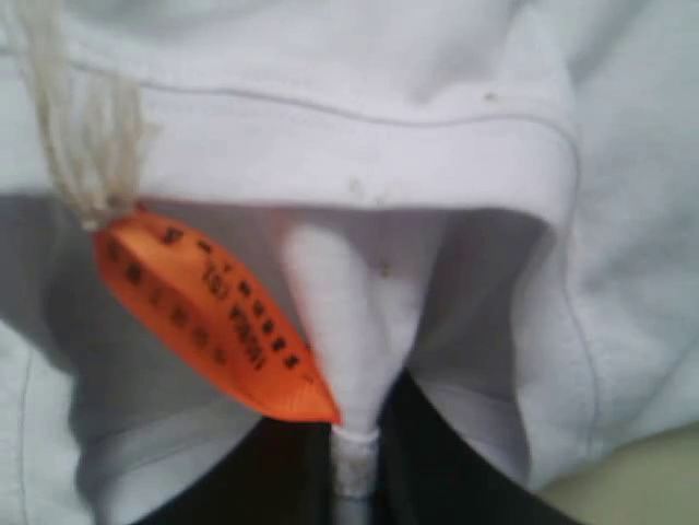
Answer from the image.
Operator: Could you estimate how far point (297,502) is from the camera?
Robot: around 6.2 cm
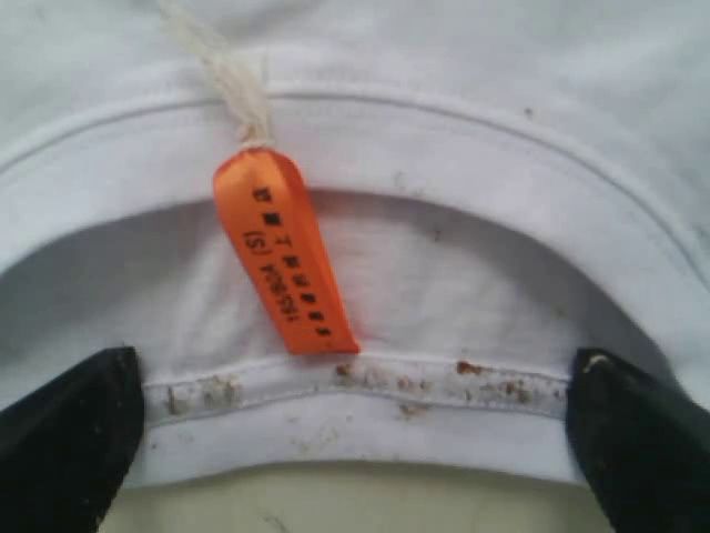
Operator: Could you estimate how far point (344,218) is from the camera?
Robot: around 10.9 cm
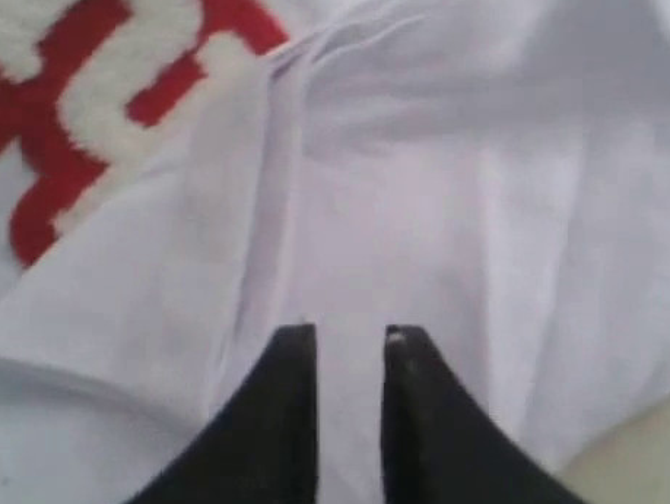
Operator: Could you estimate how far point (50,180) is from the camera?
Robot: around 19.4 cm
